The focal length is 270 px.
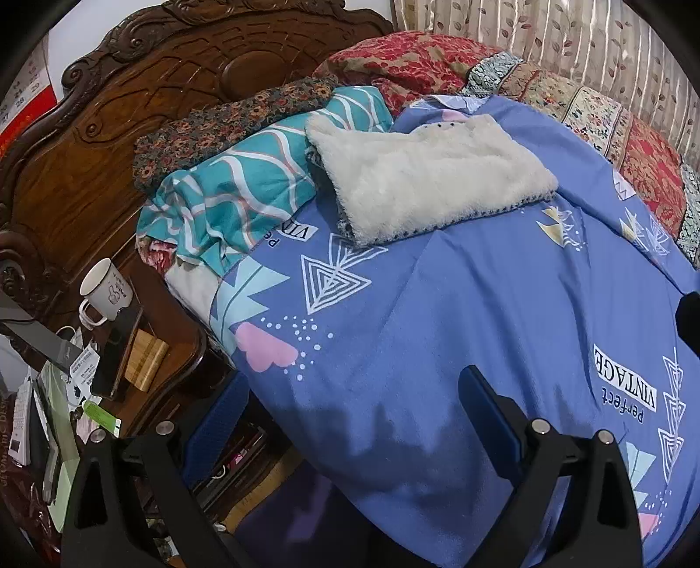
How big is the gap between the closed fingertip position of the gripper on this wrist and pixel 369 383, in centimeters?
13.3

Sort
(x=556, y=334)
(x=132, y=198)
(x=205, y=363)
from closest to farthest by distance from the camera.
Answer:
(x=556, y=334) < (x=205, y=363) < (x=132, y=198)

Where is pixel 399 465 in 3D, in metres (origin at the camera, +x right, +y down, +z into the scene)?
(0.044, 0.153, 0.207)

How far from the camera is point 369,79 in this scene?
1.808 feet

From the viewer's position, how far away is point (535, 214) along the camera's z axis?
0.369m

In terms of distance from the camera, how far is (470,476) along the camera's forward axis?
0.583 feet

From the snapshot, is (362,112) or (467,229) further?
(362,112)

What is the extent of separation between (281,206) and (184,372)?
10.69 inches

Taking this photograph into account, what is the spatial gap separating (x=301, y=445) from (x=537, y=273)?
363 millimetres

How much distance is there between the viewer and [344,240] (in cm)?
38.1

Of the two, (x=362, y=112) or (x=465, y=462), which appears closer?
(x=465, y=462)

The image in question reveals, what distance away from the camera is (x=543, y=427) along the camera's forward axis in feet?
0.200

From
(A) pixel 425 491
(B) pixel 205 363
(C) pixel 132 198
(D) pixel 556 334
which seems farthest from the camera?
(C) pixel 132 198

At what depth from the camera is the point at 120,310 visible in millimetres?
337

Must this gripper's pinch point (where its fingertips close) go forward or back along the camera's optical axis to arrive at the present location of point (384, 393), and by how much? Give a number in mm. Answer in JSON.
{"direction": "forward", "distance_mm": 115}

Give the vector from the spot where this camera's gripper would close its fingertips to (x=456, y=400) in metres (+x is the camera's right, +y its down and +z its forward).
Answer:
(0.099, 0.061, 0.094)

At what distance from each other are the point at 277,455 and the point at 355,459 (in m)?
0.573

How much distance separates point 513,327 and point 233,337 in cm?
32.5

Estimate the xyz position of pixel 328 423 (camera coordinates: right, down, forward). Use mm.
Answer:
(-22, 124, 243)

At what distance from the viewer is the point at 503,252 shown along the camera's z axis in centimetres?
32.3

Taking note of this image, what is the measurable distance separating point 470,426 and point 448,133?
0.544 metres

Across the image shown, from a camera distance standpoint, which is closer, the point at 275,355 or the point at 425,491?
the point at 425,491

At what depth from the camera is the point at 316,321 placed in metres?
0.303

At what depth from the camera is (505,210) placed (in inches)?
14.58

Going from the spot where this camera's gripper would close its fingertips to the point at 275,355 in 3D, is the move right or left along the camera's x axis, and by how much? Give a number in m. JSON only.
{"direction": "left", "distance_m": 0.082}

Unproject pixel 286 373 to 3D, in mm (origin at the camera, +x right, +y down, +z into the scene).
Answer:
(-68, 80, 271)

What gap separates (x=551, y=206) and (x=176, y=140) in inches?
29.48
